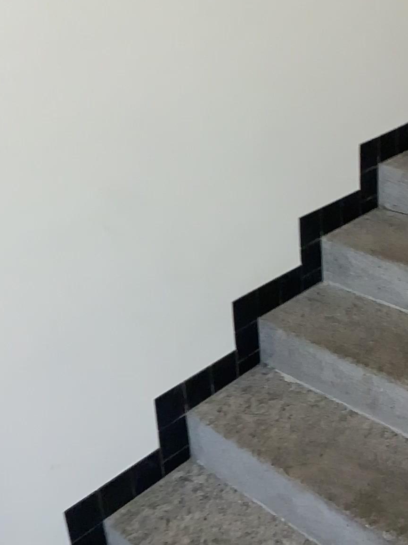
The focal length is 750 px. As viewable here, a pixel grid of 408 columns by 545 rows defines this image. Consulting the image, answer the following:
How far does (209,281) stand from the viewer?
2.02 metres

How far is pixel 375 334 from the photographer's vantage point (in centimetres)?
206

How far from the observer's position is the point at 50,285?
1.67m

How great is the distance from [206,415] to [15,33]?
1.13 m

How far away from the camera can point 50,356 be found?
173 centimetres

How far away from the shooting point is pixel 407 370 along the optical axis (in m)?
1.90

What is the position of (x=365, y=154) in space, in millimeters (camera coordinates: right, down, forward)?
(512, -374, 2348)

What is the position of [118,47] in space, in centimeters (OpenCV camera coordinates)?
(-19, -49, 161)

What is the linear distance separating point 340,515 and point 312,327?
0.55 m

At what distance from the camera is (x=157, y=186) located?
1.80 metres

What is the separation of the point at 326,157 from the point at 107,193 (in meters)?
0.80

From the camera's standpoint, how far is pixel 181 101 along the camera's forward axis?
1778 millimetres

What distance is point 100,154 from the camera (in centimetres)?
166

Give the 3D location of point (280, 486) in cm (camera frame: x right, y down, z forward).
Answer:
(19, 52, 186)

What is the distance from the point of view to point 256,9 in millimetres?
1852
